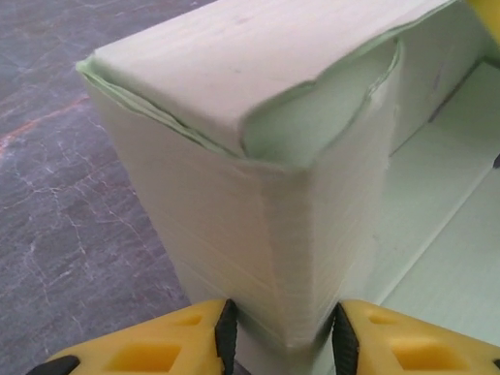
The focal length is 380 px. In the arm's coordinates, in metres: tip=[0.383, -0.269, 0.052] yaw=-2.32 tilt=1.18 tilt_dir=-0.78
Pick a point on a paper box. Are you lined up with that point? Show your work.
Paper box: pixel (265, 60)
Spot straight below the gripper: (284, 318)
Offset right in the image ~ -0.007 m
Offset up in the image ~ 0.017 m
Image right, in the arm's axes = (cos(yaw), sin(yaw)) = (cos(-2.32), sin(-2.32)) = (-0.681, -0.732)
Image up, in the arm's axes = (-sin(yaw), cos(yaw)) = (0.732, -0.681)
Move = offset right * image right + offset up * image up = -0.007 * (-0.681, -0.732) + 0.017 * (0.732, -0.681) = (0.017, -0.006) m
Goal = tip + move = (0.383, -0.269) + (0.017, -0.006) = (0.400, -0.275) m
Distance to move = sqrt(0.017**2 + (-0.006)**2) = 0.018 m
Lined up (within 0.02 m)? 0.018 < 0.02, so yes
